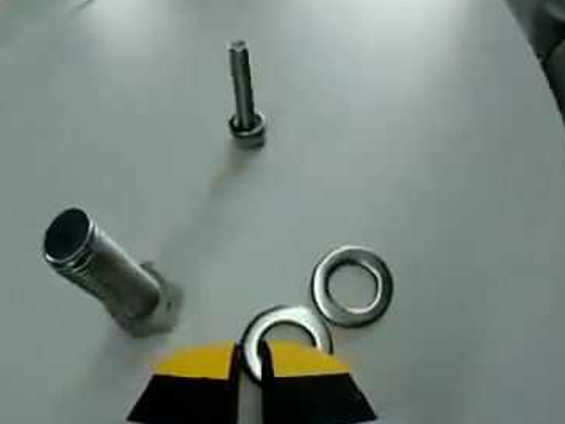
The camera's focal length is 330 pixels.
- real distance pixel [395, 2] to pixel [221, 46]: 0.210 meters
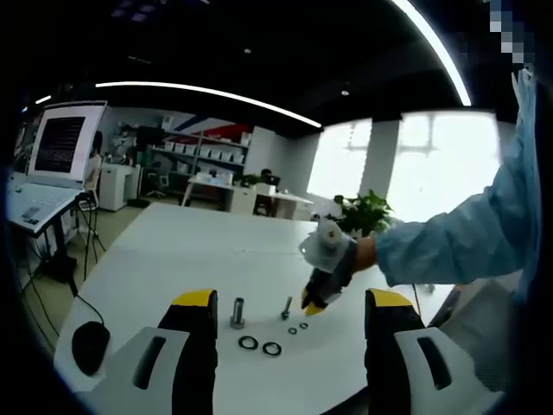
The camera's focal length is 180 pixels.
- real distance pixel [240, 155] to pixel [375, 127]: 4.049 meters
